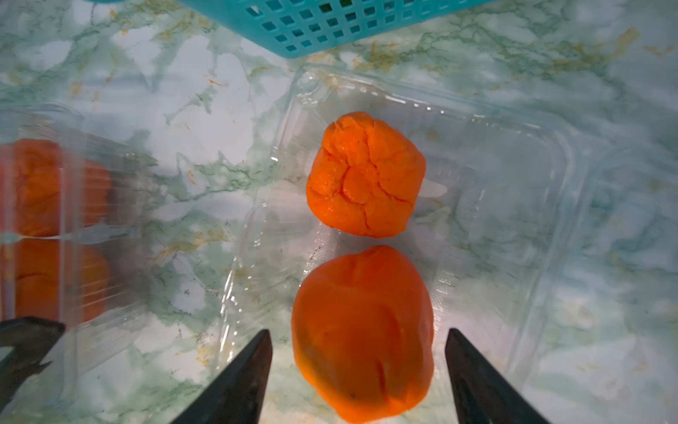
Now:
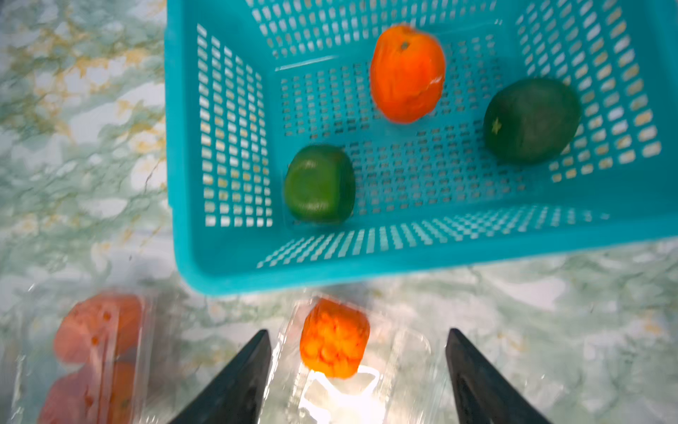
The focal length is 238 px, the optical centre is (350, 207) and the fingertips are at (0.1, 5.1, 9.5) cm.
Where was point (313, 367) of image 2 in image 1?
[329, 217]
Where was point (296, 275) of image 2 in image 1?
out of view
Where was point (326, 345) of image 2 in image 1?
[351, 176]
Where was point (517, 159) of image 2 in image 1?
out of view
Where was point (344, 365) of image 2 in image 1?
[383, 209]
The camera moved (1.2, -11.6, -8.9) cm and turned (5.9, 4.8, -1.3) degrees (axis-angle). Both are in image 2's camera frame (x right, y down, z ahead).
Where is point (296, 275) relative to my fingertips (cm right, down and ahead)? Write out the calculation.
Same point in image 1: out of view, so can't triangulate
Depth by eye ~ 15.9 cm
Right of the camera ~ -3.6 cm
Down from the camera ~ 4.2 cm
Offset = (right, down, depth) - fingertips = (-3.6, 4.2, 15.9) - (0.1, 5.1, 9.5) = (-3.7, -0.9, 6.4) cm
Between the fingers? no
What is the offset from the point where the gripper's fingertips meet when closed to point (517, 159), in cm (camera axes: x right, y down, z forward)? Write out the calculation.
Same point in image 1: out of view, so can't triangulate
Depth by eye ~ 21.0 cm
Right of the camera ~ 14.7 cm
Down from the camera ~ -3.9 cm
Offset = (right, down, depth) - fingertips = (14.7, -3.9, 21.0) - (0.1, 5.1, 9.5) = (14.6, -9.0, 11.5) cm
Between the fingers? no
